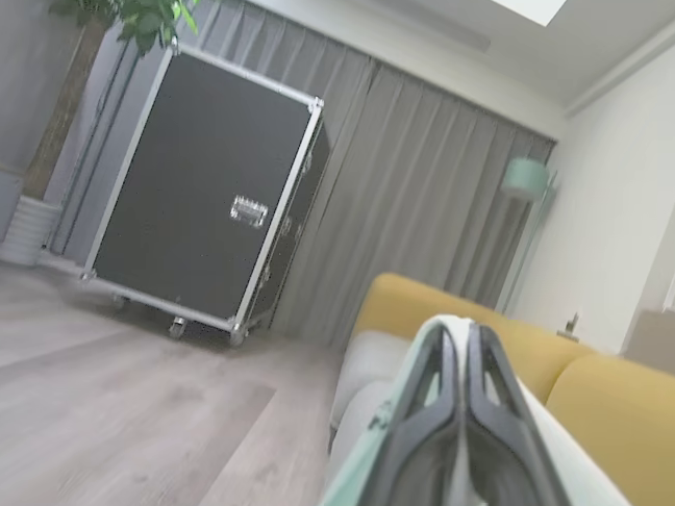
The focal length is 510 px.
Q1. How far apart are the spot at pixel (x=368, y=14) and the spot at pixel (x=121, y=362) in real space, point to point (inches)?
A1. 111.4in

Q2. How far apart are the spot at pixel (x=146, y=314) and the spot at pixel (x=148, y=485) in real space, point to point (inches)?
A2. 68.0in

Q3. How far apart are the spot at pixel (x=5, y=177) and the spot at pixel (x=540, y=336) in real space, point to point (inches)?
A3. 94.6in

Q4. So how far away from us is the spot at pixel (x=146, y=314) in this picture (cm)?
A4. 289.3cm

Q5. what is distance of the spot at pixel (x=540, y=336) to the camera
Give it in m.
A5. 1.880m

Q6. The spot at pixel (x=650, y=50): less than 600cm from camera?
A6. yes

